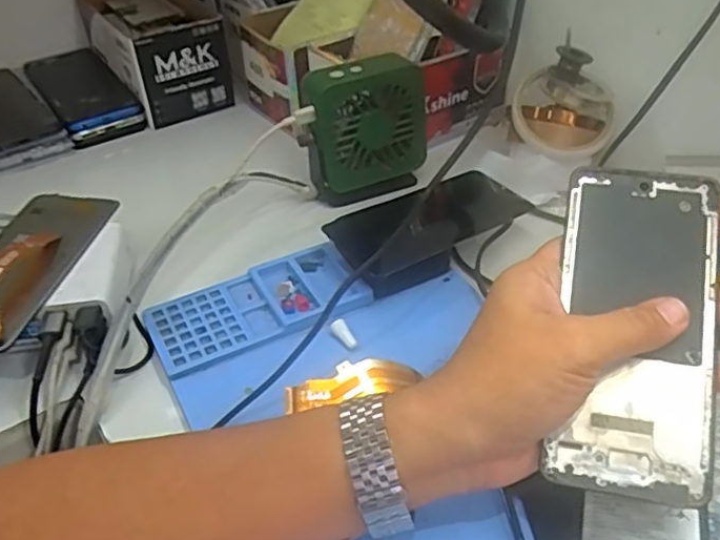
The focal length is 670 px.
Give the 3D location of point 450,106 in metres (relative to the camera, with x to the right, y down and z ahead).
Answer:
(0.088, -0.158, 0.649)

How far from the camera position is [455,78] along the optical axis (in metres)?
0.64

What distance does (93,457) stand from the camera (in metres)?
0.32

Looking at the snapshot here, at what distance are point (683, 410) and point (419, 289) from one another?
0.23m

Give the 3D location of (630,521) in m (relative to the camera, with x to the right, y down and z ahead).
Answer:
(0.138, 0.128, 0.329)

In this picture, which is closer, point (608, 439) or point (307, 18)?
point (608, 439)

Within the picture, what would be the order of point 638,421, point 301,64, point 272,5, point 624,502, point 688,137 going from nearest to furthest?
1. point 638,421
2. point 624,502
3. point 688,137
4. point 301,64
5. point 272,5

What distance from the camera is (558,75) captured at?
1.812 feet

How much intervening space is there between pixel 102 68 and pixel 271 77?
0.690 feet

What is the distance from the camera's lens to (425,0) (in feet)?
1.80

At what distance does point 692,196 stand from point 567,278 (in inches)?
3.09

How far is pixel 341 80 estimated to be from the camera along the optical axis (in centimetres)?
53.6

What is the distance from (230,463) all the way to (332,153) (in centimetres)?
31.6

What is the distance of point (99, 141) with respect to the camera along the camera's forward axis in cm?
67.4

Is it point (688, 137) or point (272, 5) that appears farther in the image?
point (272, 5)

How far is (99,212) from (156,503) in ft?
0.92

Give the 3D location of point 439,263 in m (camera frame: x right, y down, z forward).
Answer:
(0.060, -0.005, 0.496)

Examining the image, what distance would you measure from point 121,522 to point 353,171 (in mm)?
357

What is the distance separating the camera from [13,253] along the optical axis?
1.489 ft

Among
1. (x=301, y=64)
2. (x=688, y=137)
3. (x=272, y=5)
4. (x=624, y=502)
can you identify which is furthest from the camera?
(x=272, y=5)

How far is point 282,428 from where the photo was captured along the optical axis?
31.3 cm

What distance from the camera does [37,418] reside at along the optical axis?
42.0 centimetres

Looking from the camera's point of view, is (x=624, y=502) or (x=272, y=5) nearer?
(x=624, y=502)
